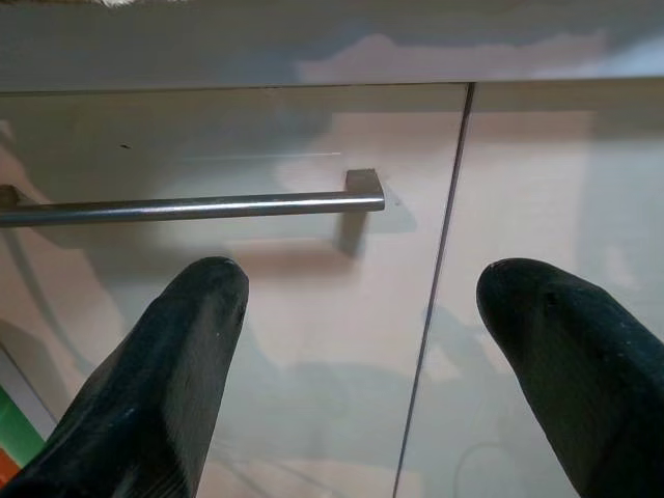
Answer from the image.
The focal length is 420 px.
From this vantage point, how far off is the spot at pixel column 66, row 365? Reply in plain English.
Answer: In this image, the depth of the spot at pixel column 66, row 365 is roughly 29.2 cm.
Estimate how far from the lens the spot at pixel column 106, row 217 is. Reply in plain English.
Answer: The picture puts the spot at pixel column 106, row 217 at a depth of 17.5 cm.
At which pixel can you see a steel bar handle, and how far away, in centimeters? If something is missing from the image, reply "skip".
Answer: column 196, row 205, 17.5 cm
